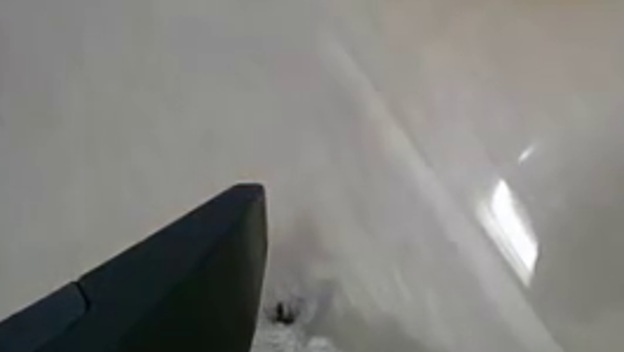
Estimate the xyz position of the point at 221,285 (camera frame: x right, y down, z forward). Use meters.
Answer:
(-0.010, 0.012, 0.088)

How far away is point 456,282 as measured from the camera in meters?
0.248

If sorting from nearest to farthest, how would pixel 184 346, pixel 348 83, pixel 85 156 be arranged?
pixel 184 346 → pixel 348 83 → pixel 85 156

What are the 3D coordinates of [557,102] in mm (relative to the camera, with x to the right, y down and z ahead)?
(78, -23, 234)

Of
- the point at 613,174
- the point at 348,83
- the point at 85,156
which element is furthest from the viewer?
the point at 85,156

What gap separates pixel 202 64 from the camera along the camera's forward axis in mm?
297

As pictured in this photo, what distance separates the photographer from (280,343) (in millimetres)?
243

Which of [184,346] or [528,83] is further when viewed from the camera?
[528,83]

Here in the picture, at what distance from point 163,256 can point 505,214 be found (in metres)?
0.175

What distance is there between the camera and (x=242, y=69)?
28.9 cm

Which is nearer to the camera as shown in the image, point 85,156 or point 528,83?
point 528,83

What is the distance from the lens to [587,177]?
0.229m

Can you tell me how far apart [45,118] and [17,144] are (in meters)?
0.018

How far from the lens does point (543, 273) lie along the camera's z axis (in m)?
0.235

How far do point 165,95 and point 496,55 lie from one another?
0.434ft

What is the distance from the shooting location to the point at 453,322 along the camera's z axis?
24.8 cm

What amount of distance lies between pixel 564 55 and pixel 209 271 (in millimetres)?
180

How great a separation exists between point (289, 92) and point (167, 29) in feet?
0.202

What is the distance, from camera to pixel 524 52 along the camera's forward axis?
0.783 feet

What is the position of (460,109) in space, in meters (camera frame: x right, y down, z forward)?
(0.050, -0.022, 0.249)

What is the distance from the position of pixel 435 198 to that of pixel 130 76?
0.449ft

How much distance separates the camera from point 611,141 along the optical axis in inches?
8.88
